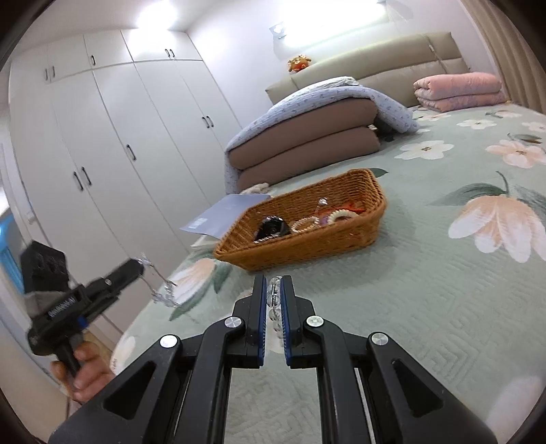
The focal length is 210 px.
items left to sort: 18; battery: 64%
[request] Looking at this photo, what's the depth of the brown wicker basket at (341,235), in cm? Round it.
[reply] The camera sees the brown wicker basket at (341,235) at a depth of 26 centimeters.
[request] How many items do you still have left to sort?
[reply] 18 items
[request] Find the distance between the spot at pixel (432,216) and the camera. In cm, please. Round it.
[reply] The distance from the camera to the spot at pixel (432,216) is 25 centimeters.
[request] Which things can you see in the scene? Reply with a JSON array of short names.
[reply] ["bed", "floral bedsheet", "open brown container", "flat grey-blue item", "brown cushions", "folded grey-blue blanket", "folded pink fabric", "padded headboard", "white cupboards", "black gripper", "hand"]
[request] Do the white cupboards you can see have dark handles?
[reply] Yes, the white cupboards have dark handles.
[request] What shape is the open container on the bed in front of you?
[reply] Rectangular, like an open box
[request] Please report the distance between the lens and the spot at (272,227). In cm, please. Round it.
[reply] Measured from the camera, the spot at (272,227) is 38 centimeters away.
